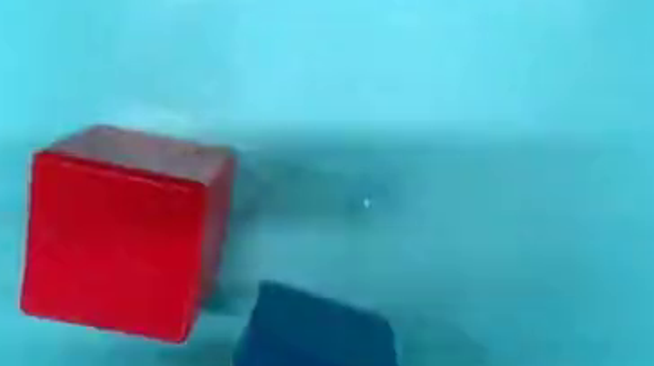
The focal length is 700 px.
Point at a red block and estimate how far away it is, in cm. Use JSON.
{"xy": [126, 203], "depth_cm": 18.9}
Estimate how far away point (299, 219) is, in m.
0.242
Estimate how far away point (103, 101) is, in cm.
22.9
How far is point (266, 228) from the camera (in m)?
0.242
